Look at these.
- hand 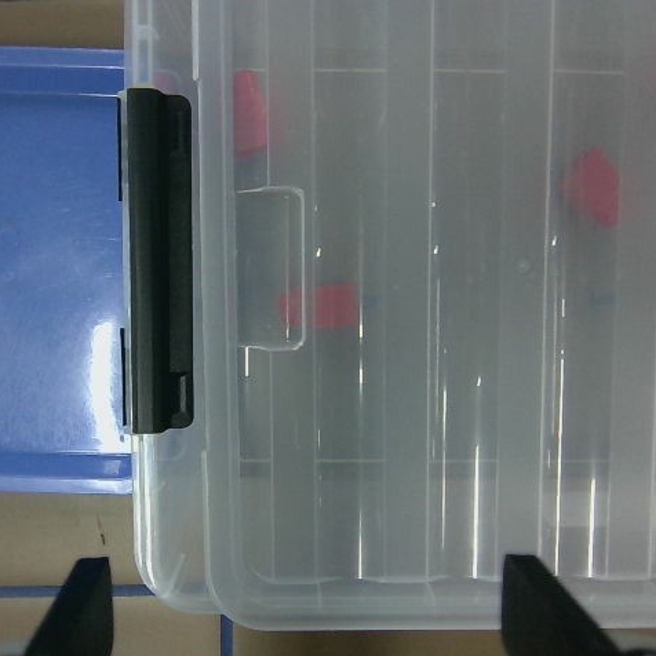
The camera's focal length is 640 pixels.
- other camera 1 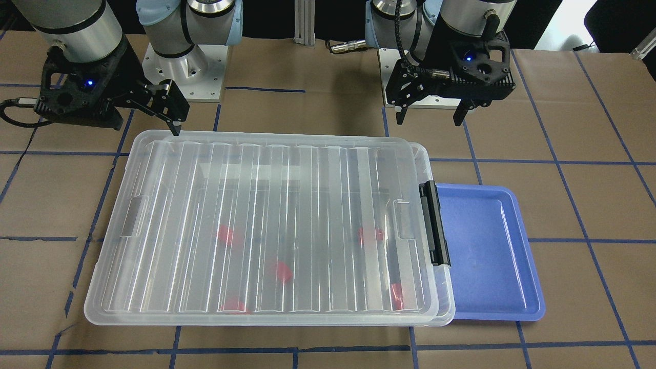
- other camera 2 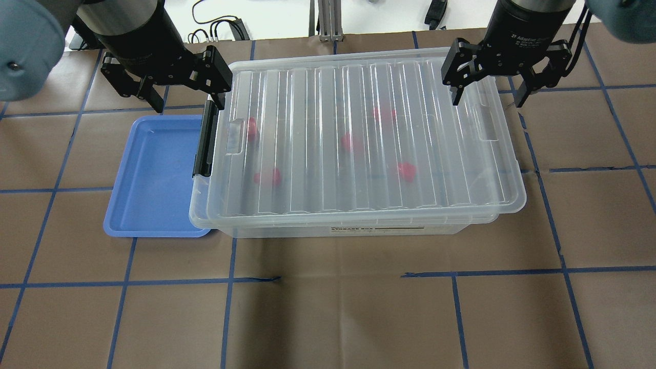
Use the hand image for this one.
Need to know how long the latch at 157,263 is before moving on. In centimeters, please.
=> 17.7 cm
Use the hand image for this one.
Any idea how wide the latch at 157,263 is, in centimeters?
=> 3.3 cm
